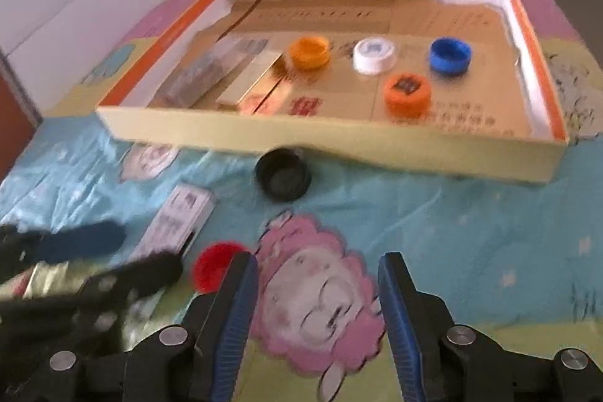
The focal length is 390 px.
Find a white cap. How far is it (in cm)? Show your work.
Location: (374, 55)
Edges: (353, 56), (396, 56)
Size in the image = 396 - 353 = 43 px
Actual size ≈ 3.1 cm
Distance = focal length * actual size / size in the image = 390 * 3.1 / 43 = 28.1 cm
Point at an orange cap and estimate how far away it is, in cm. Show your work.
Location: (405, 92)
Edges: (384, 95), (431, 95)
Size in the image = 431 - 384 = 47 px
Actual size ≈ 2.9 cm
Distance = focal length * actual size / size in the image = 390 * 2.9 / 47 = 24.1 cm
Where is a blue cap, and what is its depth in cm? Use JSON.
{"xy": [450, 55], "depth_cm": 26.6}
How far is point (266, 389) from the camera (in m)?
0.138
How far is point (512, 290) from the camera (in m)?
0.153
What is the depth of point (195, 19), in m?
0.340
